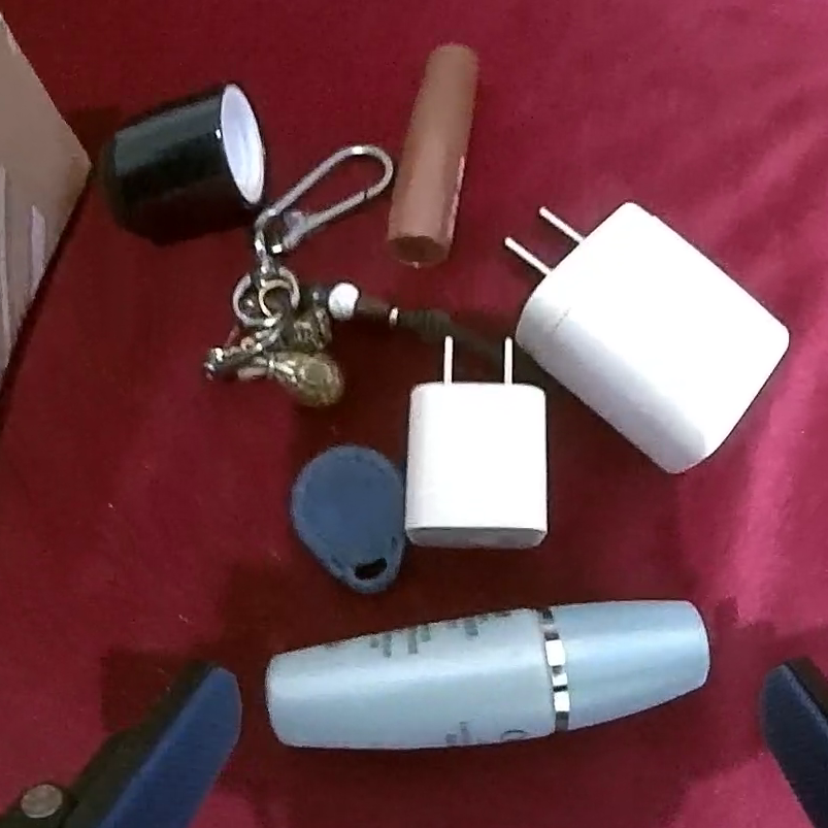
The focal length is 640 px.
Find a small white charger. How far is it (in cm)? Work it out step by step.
Position in the image: (477, 461)
Edge pixels: (406, 455), (547, 455)
Apparent size = 547 - 406 = 141 px
Physical size ≈ 2.8 cm
Distance from the camera = focal length * physical size / apparent size = 640 * 2.8 / 141 = 12.7 cm
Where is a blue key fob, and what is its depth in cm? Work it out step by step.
Position in the image: (350, 503)
Edge pixels: (344, 444), (350, 590)
Apparent size = sqrt((350 - 344)^2 + (590 - 444)^2) = 146 px
Physical size ≈ 3.3 cm
Distance from the camera = focal length * physical size / apparent size = 640 * 3.3 / 146 = 14.5 cm
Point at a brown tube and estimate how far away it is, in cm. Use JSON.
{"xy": [435, 156], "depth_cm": 15.2}
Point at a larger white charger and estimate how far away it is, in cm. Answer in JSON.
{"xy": [655, 337], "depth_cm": 13.1}
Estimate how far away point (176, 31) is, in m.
0.18
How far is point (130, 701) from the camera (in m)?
0.13
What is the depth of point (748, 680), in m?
0.14
